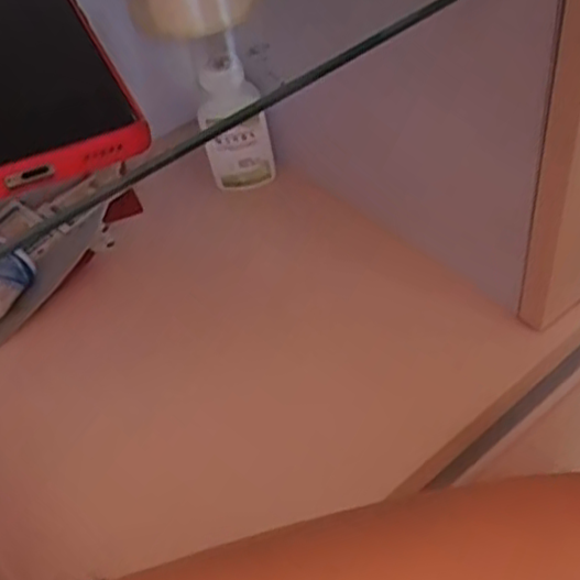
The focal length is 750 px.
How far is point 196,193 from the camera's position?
55.8 centimetres

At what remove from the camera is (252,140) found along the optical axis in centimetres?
52.8

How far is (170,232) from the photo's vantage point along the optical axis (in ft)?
1.86

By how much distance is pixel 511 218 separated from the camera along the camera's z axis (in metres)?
0.49

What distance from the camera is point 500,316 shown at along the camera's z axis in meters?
0.43

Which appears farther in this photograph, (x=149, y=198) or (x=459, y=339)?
(x=149, y=198)

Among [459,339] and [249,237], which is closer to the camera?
[459,339]

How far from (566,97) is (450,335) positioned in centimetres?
15.4

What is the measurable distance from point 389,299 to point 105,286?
207 mm

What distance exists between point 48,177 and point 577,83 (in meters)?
0.29

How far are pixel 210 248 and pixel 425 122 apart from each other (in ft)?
0.60

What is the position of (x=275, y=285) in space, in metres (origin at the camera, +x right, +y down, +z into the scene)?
(-0.010, -0.003, 0.542)

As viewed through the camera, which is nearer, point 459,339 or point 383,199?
point 459,339

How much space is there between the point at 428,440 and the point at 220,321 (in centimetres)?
17.6

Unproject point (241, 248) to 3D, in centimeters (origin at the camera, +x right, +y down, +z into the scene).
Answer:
(-3.6, -3.1, 55.2)

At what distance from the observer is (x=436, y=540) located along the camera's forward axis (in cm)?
18.7

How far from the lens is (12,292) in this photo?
0.48 m

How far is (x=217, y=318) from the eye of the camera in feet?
1.85

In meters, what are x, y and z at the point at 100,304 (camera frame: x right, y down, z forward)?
(-0.137, 0.010, 0.542)

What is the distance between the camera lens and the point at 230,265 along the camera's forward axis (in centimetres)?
55.7

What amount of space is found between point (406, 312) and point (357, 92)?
0.15m
